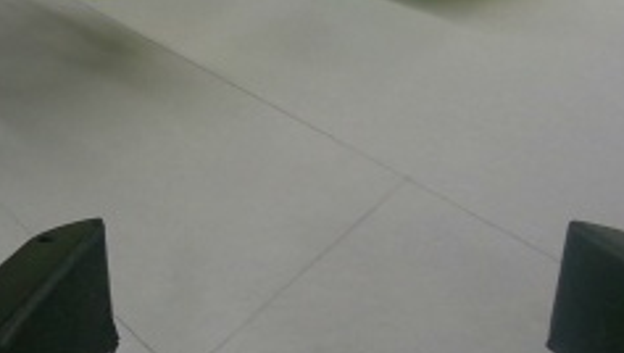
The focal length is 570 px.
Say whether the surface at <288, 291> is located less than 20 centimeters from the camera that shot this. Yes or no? Yes
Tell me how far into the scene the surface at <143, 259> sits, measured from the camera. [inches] 6.2 inches
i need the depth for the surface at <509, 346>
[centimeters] 14.0 centimeters
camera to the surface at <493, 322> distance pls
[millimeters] 145 millimeters
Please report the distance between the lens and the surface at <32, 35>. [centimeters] 24.8 centimeters
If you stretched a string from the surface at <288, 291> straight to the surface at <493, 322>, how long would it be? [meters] 0.053 meters
